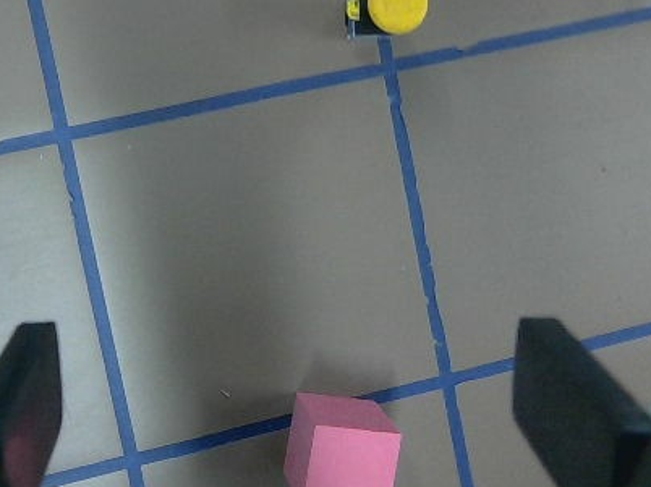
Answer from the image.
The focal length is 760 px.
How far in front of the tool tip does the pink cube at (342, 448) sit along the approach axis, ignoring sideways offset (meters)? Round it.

0.29 meters

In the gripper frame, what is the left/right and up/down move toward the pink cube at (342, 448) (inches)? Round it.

right by 2 inches / down by 9 inches

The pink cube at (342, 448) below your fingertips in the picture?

yes

